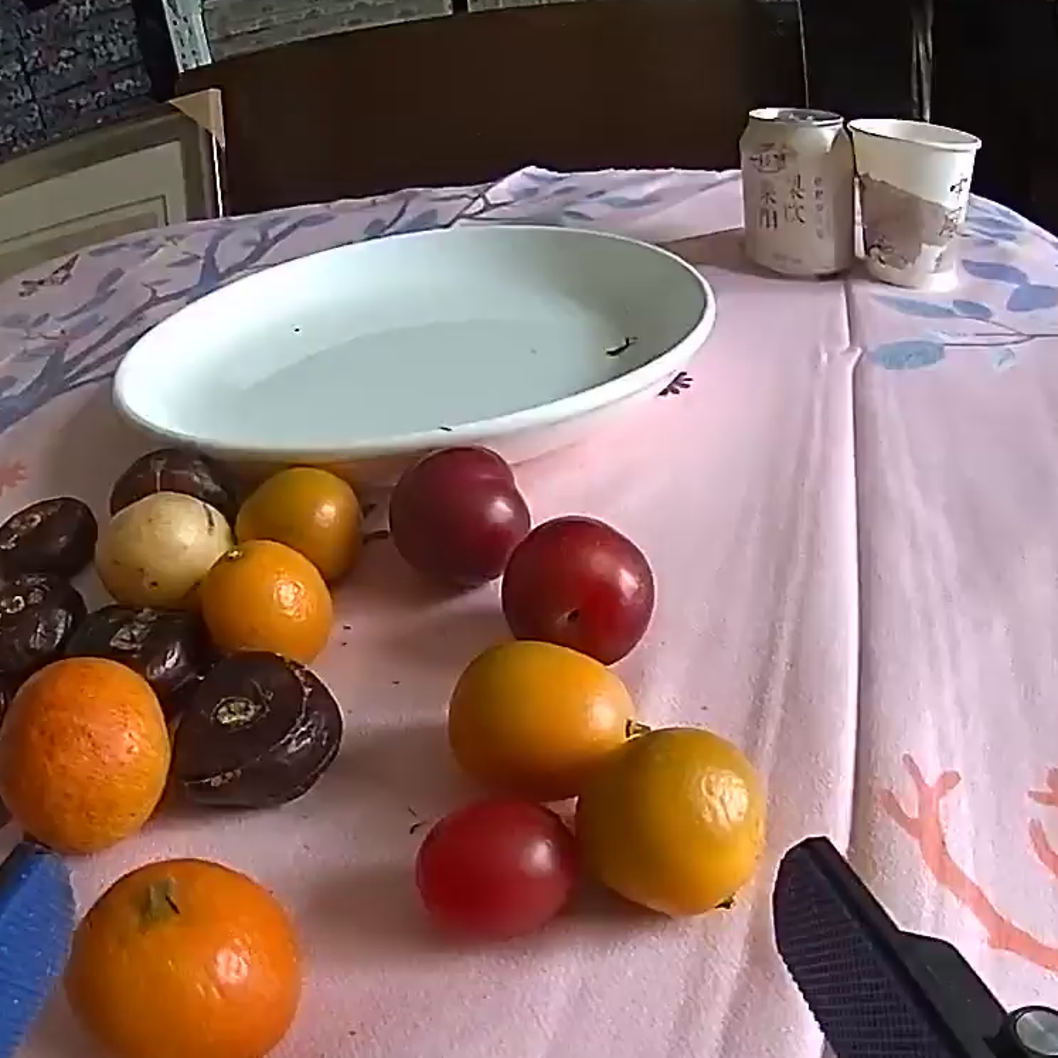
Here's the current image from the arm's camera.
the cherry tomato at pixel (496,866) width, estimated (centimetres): 3
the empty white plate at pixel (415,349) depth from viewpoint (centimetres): 39
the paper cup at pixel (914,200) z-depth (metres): 0.36
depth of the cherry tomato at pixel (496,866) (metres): 0.16
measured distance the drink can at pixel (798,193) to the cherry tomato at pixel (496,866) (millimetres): 396
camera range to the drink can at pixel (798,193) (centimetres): 39
